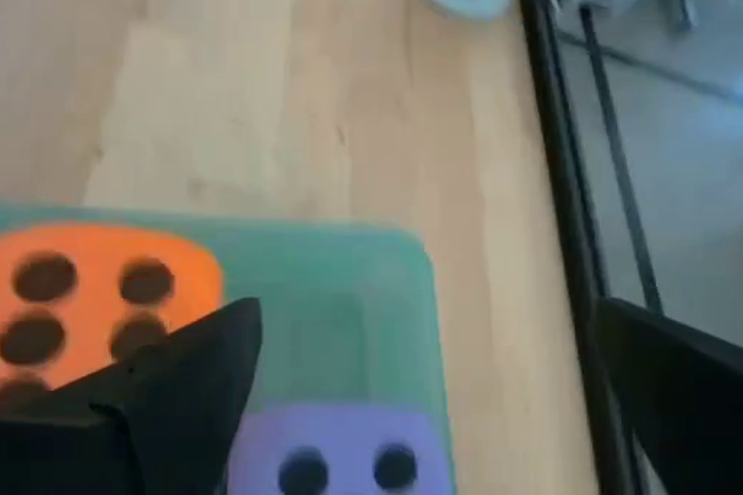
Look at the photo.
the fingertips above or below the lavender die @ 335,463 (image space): Above
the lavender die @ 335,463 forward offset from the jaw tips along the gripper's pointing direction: 15 millimeters
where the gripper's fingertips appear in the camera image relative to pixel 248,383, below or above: Above
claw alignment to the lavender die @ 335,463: Left: 25 millimeters; down: 60 millimeters
